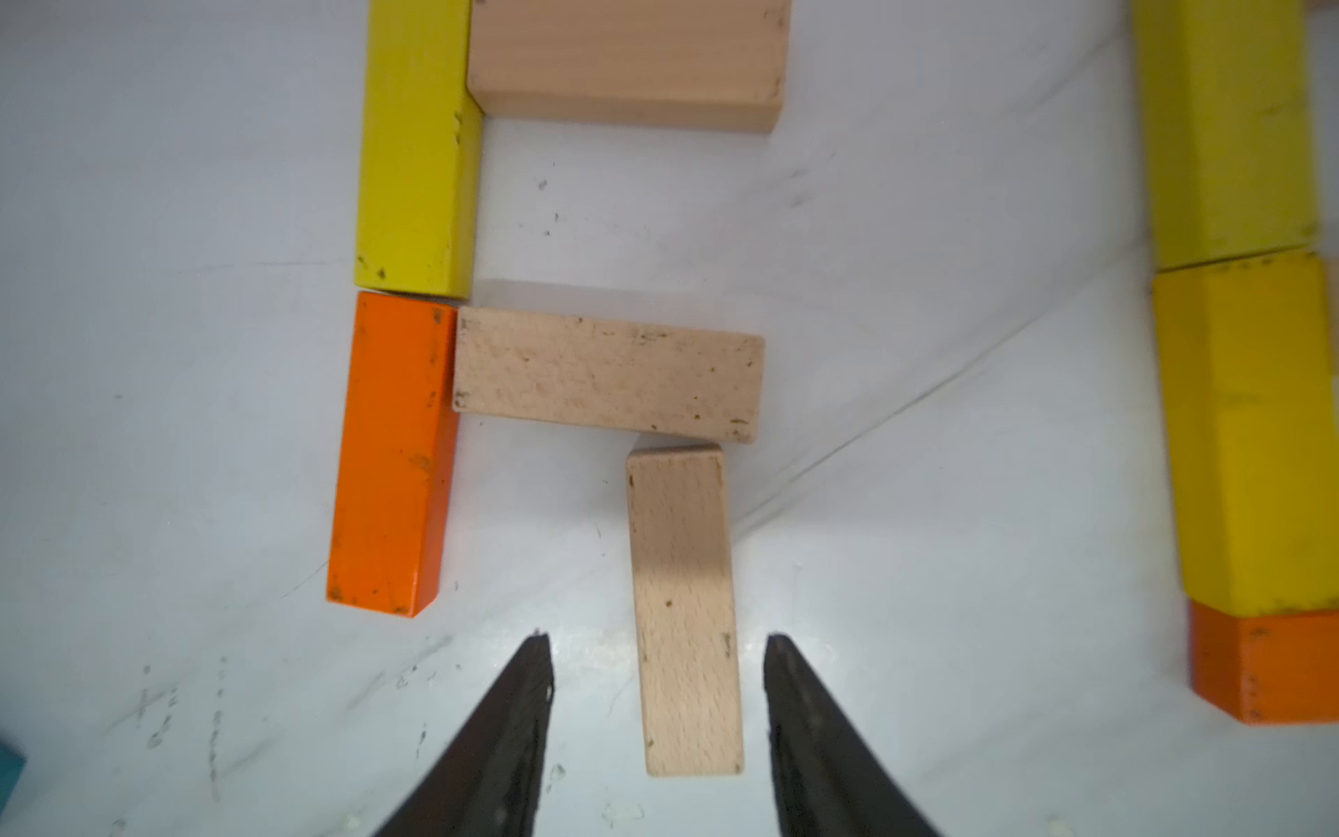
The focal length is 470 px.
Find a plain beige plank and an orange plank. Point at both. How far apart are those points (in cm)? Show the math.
Plain beige plank: pixel (676, 480), depth ~ 12.8 cm
Orange plank: pixel (397, 451), depth ~ 13.1 cm
Gap in the image plane ~ 7.8 cm
Depth gap = 13.1 - 12.8 = 0.3 cm
Straight-line distance = sqrt(gap in the image plane**2 + depth gap**2) = sqrt(7.8**2 + 0.3**2) = 7.8 cm
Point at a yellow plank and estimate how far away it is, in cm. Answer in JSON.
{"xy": [420, 111], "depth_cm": 12.6}
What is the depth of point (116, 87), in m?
0.144
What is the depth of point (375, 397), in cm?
13.0
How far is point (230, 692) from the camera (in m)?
0.152
